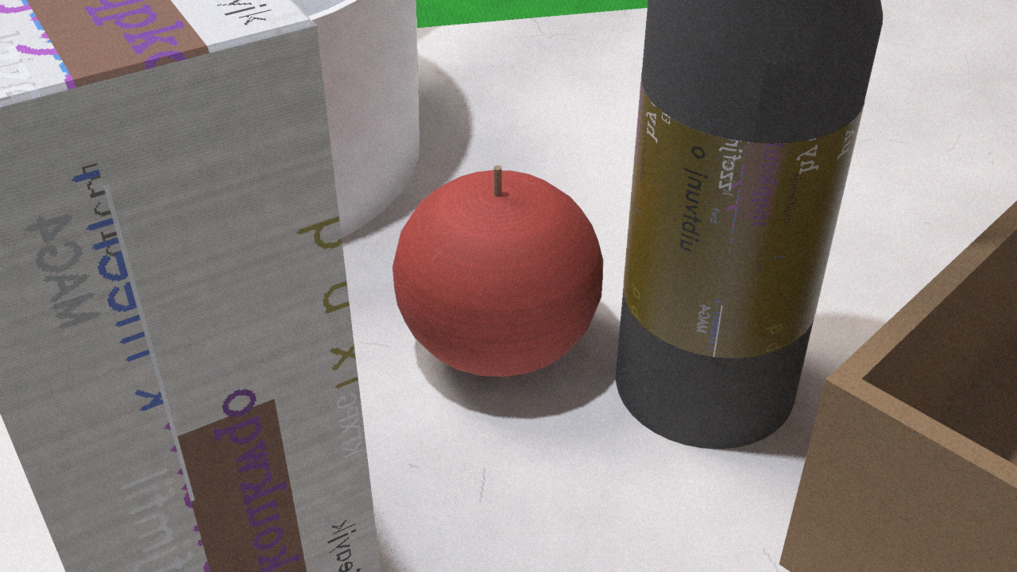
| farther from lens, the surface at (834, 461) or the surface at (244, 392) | surface at (834, 461) |
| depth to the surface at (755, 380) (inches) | 13.6 |
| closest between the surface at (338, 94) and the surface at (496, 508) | surface at (496, 508) |
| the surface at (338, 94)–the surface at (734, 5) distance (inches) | 6.9 |
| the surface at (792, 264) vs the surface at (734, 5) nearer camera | surface at (734, 5) |
